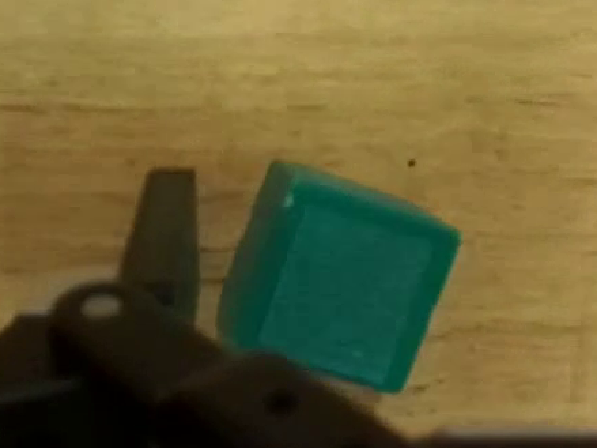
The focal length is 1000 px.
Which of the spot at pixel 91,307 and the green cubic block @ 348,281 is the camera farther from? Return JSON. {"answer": "green cubic block @ 348,281"}
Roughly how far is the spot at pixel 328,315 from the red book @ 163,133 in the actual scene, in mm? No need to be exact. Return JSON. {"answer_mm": null}
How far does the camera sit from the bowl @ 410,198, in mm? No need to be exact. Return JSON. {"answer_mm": null}
